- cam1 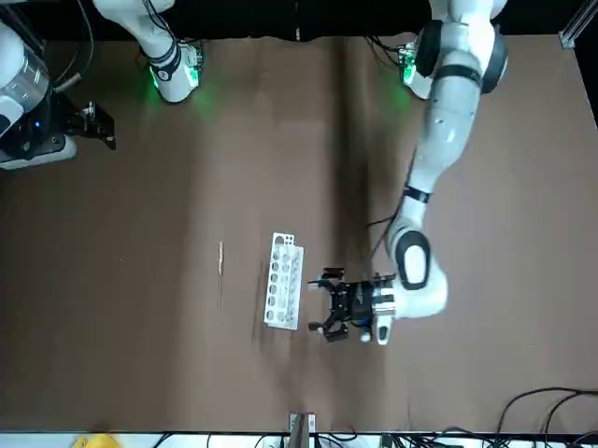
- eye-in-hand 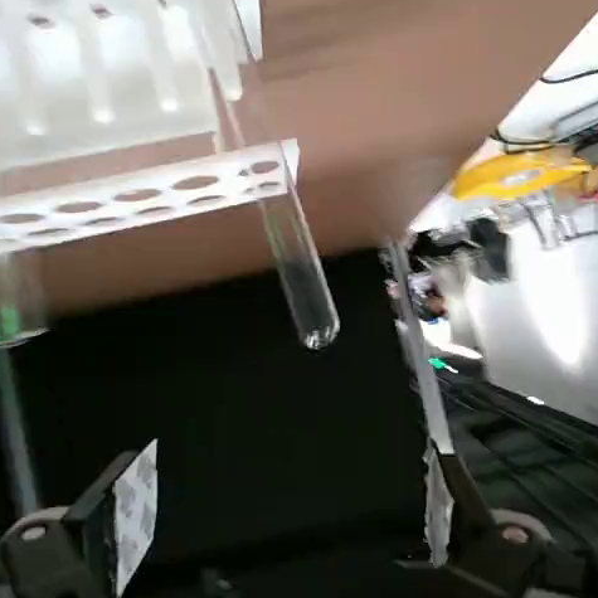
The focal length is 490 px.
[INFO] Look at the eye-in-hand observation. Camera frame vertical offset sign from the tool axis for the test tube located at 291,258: up
